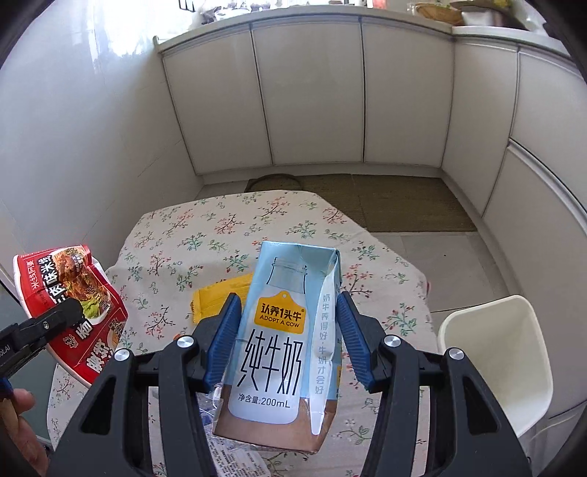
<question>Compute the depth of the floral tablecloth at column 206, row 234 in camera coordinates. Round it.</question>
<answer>40 cm</answer>
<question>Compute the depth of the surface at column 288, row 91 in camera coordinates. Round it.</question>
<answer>72 cm</answer>
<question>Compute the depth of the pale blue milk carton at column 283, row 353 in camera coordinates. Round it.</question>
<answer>10 cm</answer>
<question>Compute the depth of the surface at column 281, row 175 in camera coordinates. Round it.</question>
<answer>102 cm</answer>
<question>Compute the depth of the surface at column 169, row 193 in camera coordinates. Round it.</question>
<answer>83 cm</answer>
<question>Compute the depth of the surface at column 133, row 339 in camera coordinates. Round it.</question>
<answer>26 cm</answer>
